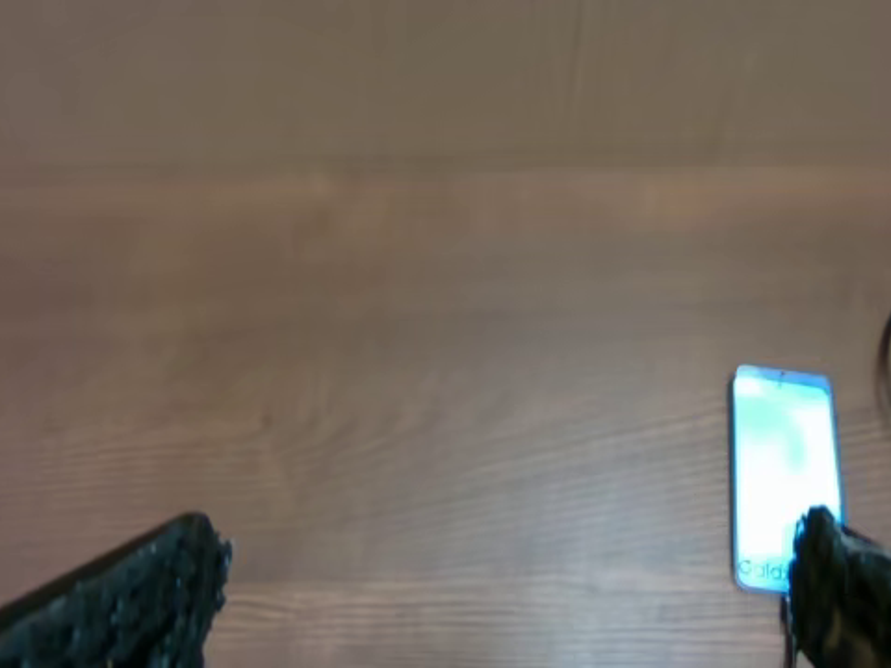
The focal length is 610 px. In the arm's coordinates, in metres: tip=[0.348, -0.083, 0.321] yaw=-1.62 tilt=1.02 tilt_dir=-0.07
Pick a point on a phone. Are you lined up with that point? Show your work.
Phone: at (784, 464)
Where the gripper would land if lowered vertically: below the picture
Error right in the picture ≈ 0.209 m
Error up in the picture ≈ 0.132 m
Picture right, in the arm's axes = (cos(yaw), sin(yaw)) = (cos(-1.62), sin(-1.62)) = (-0.049, -0.999)
Picture up, in the arm's axes = (-sin(yaw), cos(yaw)) = (0.999, -0.049)
Move = error right · picture right + error up · picture up = 0.209 · (-0.049, -0.999) + 0.132 · (0.999, -0.049) = (0.122, -0.215) m
New position = tip + move = (0.348, -0.083) + (0.122, -0.215) = (0.470, -0.298) m
Length of the move = √(0.122² + (-0.215)²) = 0.247 m
Lined up (within 0.02 m)? 0.247 ≥ 0.02, so no
